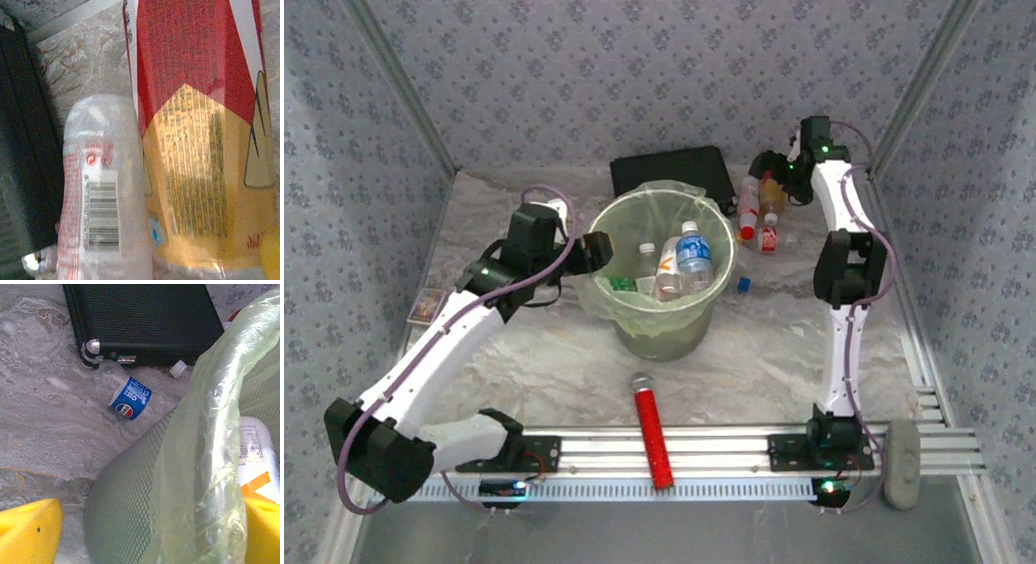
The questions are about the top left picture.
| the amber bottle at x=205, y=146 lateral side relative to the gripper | right |
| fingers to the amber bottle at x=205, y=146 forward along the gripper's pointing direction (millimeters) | 35 |
